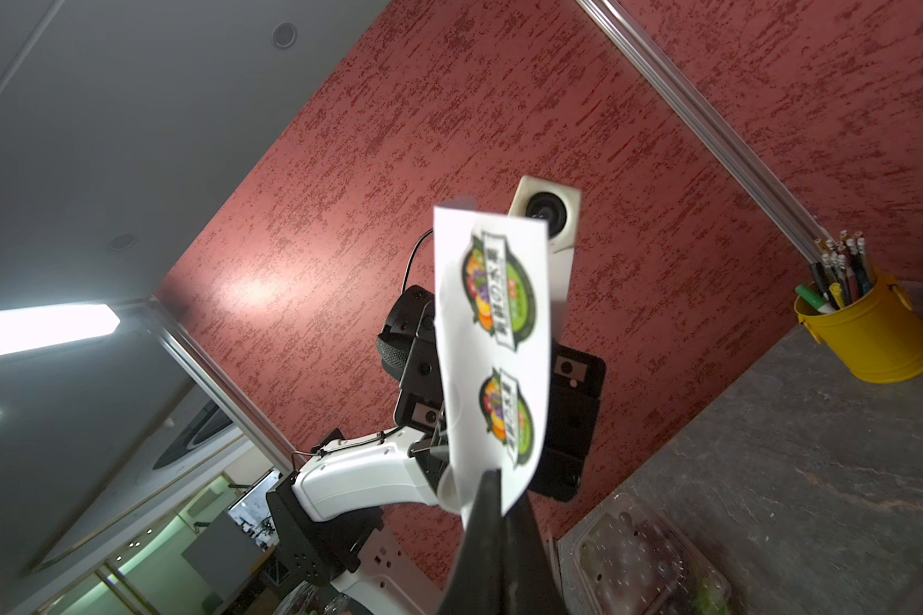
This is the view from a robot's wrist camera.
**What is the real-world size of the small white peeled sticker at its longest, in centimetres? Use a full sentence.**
The object referred to as the small white peeled sticker is roughly 5.7 centimeters long.

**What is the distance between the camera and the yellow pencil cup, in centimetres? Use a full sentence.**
The camera depth at the yellow pencil cup is 44.4 centimeters.

